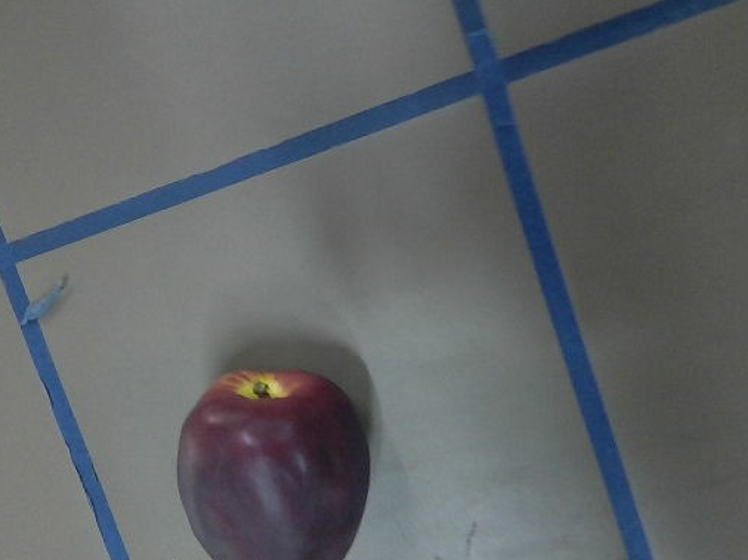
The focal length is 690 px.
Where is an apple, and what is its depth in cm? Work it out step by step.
Location: (274, 458)
Edge pixels: (179, 483), (368, 483)
Size in pixels = 368 - 179 = 189 px
True size ≈ 7.4 cm
Depth = focal length · true size / size in pixels = 690 · 7.4 / 189 = 27.0 cm
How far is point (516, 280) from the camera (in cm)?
28.7
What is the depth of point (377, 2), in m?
0.273
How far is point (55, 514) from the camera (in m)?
0.337
